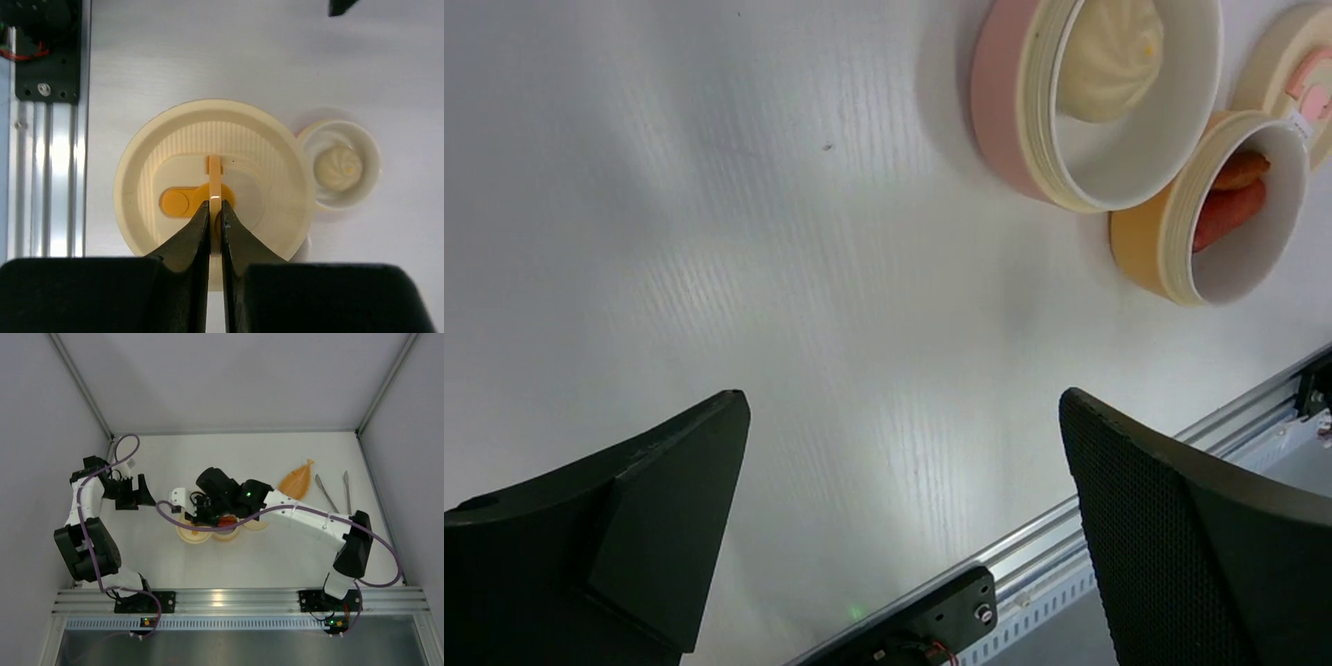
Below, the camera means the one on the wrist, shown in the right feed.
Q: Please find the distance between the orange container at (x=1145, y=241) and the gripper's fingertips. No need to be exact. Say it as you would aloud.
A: twenty-three centimetres
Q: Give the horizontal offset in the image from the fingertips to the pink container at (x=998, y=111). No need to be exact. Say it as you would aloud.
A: right four centimetres
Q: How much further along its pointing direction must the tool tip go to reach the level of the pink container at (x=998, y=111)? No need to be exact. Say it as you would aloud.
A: fifteen centimetres
